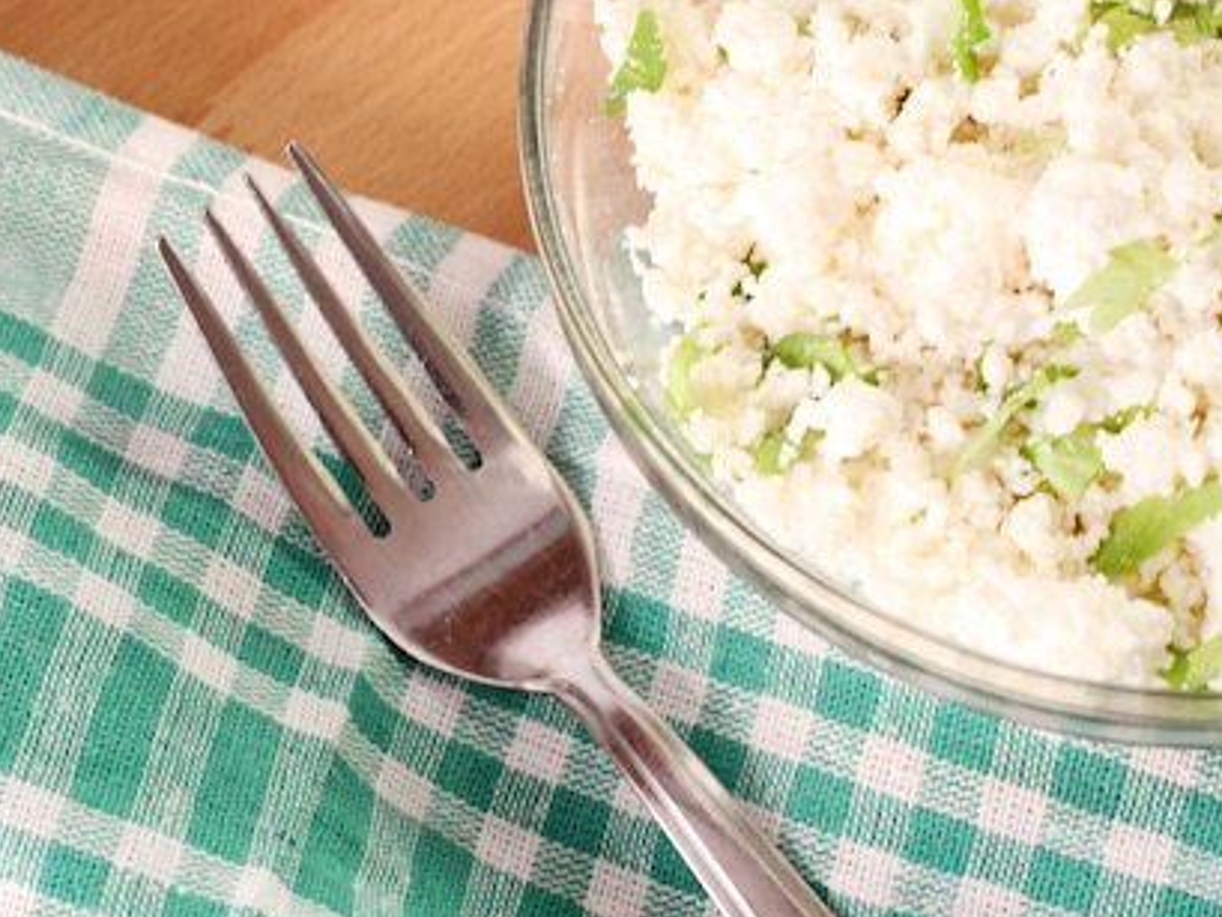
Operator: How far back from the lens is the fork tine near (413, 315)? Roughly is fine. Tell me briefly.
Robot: 40 centimeters, roughly.
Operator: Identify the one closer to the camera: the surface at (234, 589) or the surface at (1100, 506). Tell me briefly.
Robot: The surface at (1100, 506).
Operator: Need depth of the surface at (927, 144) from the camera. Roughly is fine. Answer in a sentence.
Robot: I'd estimate 36 centimeters.
